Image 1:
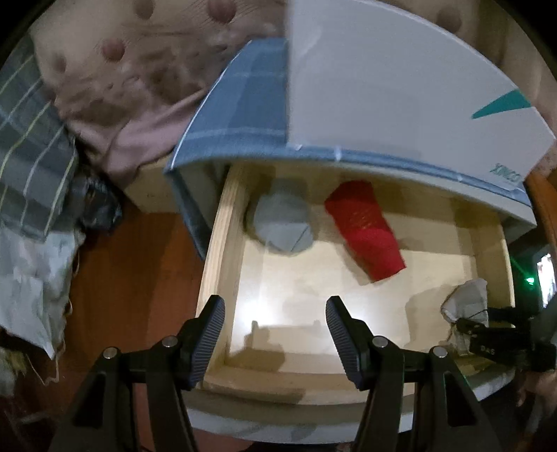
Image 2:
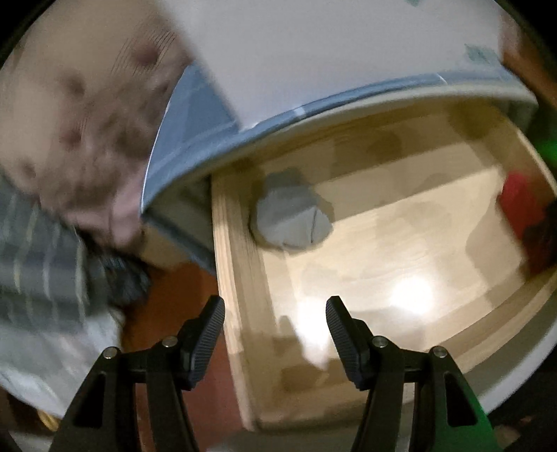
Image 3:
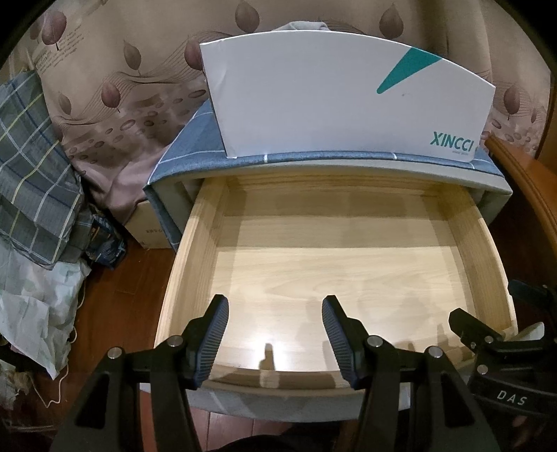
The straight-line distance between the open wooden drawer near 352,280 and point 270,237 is 126 mm.
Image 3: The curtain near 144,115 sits 449 mm from the camera.
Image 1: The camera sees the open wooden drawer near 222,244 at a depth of 188 mm.
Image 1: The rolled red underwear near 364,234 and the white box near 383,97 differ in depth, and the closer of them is the white box.
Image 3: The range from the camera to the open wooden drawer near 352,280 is 254 mm.
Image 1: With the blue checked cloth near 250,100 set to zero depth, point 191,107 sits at 265 mm.
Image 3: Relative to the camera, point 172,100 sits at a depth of 431 mm.
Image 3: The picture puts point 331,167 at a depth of 186 mm.
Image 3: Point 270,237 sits 303 mm from the camera.
